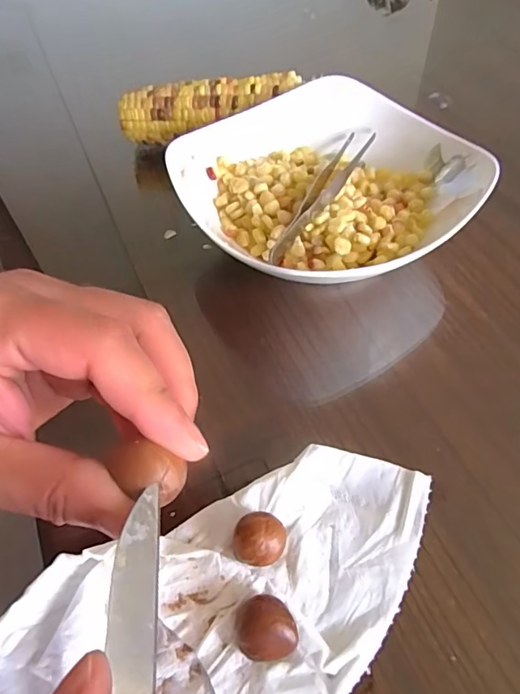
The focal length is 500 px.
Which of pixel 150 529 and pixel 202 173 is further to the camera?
pixel 202 173

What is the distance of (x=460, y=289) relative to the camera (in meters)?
0.326

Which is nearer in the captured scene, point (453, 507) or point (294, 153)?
point (453, 507)

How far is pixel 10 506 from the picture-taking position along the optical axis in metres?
0.155

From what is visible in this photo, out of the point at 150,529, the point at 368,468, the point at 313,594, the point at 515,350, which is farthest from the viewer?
the point at 515,350

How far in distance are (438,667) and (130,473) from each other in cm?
16.0

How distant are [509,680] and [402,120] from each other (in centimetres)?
33.6

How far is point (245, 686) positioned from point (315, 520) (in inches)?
2.90

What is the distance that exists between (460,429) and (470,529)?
0.052 meters

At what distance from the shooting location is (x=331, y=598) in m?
0.219

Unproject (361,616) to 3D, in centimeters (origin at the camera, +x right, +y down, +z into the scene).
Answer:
(4.4, 11.7, 21.5)

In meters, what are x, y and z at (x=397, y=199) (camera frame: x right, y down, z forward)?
(0.093, -0.100, 0.338)

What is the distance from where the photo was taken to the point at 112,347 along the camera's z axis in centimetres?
15.0

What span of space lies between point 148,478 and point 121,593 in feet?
0.103

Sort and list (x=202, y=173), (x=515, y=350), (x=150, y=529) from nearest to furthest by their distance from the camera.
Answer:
(x=150, y=529) < (x=515, y=350) < (x=202, y=173)

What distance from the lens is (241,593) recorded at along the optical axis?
0.216 meters

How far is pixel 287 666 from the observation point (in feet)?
0.669

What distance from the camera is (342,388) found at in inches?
11.42

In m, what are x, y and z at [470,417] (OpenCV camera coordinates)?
(0.115, 0.039, 0.270)

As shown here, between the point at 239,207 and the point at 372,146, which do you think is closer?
the point at 239,207

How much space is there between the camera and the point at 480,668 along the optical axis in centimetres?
20.8

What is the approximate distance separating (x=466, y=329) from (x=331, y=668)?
0.665ft

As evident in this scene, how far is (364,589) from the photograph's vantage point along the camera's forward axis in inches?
8.67
